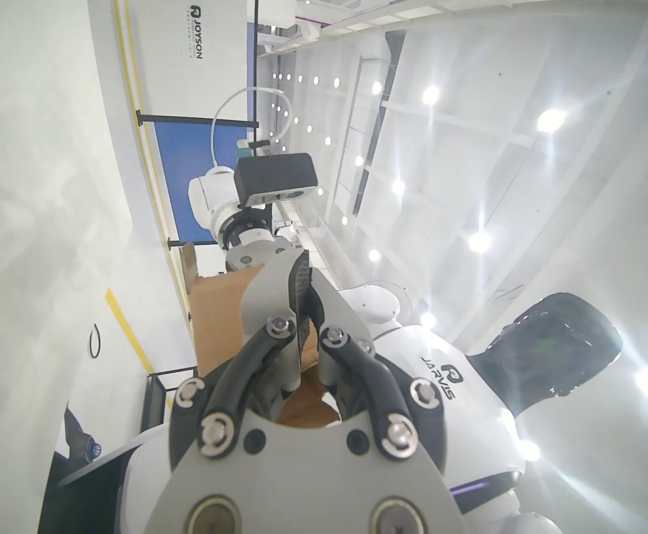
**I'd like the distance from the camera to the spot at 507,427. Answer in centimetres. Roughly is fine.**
approximately 34 cm

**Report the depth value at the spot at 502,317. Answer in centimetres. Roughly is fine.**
approximately 408 cm

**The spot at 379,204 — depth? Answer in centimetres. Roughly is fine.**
approximately 550 cm

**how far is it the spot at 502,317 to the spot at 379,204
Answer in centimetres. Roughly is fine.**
approximately 325 cm

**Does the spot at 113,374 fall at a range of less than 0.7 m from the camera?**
no

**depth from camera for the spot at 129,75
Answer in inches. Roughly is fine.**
approximately 78 in

